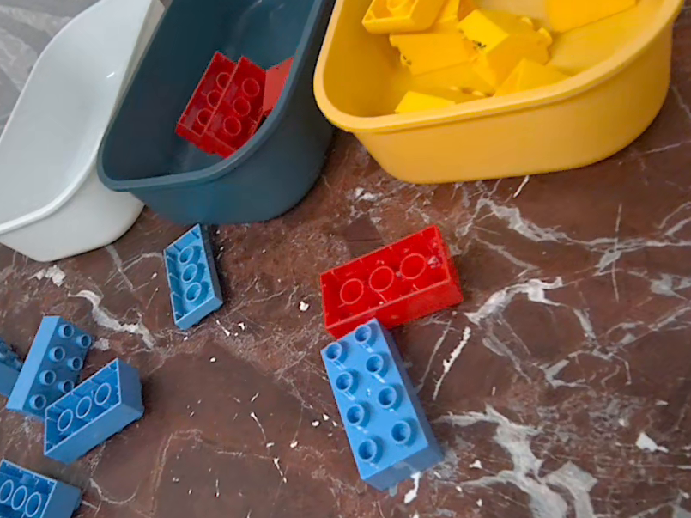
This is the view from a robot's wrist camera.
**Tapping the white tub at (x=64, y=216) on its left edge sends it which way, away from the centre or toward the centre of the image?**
toward the centre

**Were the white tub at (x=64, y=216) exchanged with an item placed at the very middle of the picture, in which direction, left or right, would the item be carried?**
left

